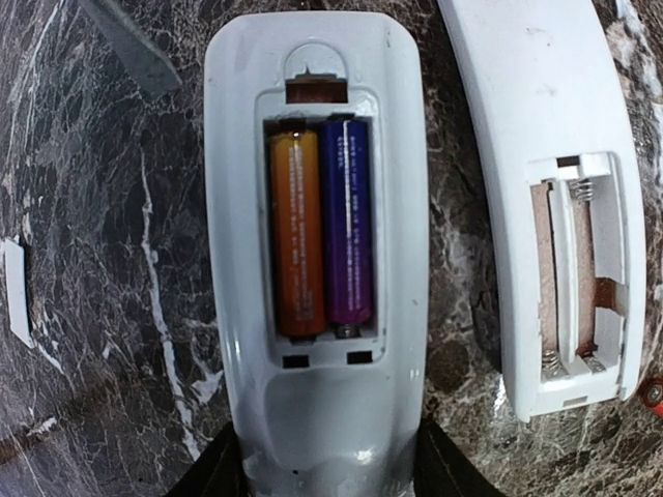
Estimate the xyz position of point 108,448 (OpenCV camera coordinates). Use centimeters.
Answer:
(-11.8, 10.9, 15.0)

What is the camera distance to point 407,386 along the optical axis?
77 millimetres

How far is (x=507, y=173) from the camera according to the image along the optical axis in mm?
64

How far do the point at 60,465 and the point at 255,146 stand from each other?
28.0 centimetres

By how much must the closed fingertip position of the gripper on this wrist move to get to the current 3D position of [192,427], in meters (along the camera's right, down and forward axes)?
(-0.055, 0.018, 0.033)

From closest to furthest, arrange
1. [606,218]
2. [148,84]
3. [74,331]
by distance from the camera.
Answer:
[606,218] → [148,84] → [74,331]

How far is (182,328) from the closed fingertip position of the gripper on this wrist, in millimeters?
63

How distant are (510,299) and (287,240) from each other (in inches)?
1.96

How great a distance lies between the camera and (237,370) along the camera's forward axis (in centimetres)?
7.5

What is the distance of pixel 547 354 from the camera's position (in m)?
0.07

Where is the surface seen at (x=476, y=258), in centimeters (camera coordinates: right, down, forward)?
(4.0, 0.2, 8.7)

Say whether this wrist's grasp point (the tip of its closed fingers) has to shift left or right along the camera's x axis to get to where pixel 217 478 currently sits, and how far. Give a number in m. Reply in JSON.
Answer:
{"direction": "left", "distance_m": 0.026}

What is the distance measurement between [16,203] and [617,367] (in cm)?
25.8

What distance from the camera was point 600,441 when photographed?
0.08 m

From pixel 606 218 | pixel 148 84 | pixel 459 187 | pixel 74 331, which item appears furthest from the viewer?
pixel 74 331

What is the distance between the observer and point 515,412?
0.231 feet

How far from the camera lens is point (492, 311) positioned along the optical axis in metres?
0.09

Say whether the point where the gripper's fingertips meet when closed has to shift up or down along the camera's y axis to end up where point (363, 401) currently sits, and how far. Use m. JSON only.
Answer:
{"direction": "up", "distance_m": 0.020}

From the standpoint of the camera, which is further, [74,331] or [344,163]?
[74,331]

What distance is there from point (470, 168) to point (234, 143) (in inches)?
2.29

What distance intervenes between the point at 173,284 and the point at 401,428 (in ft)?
0.28

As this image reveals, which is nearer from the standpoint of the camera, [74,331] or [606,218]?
[606,218]

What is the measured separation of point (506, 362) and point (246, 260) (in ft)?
0.22

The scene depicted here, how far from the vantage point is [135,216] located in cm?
11.7

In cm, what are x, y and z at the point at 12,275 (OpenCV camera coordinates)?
(-17.7, 1.5, 15.0)

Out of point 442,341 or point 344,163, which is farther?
point 442,341

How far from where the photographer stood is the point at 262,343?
7.2cm
